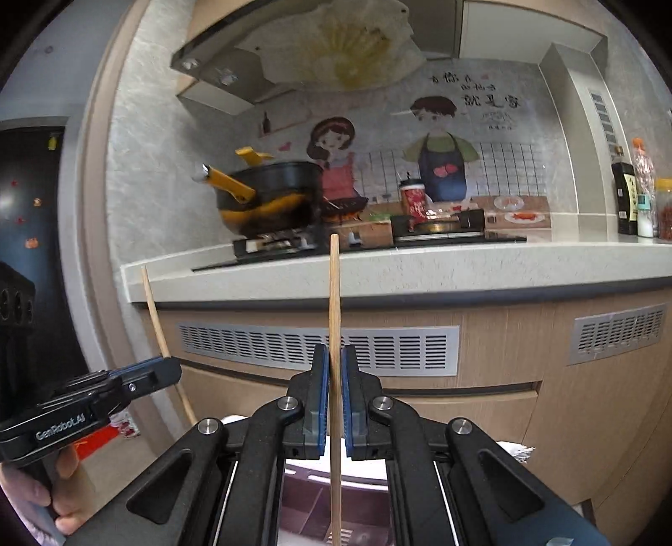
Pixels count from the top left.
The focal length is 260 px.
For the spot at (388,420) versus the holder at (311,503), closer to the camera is the spot at (388,420).
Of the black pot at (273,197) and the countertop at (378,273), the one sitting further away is the black pot.
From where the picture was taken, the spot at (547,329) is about 27.4 centimeters away.
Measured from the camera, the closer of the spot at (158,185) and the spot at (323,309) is the spot at (323,309).
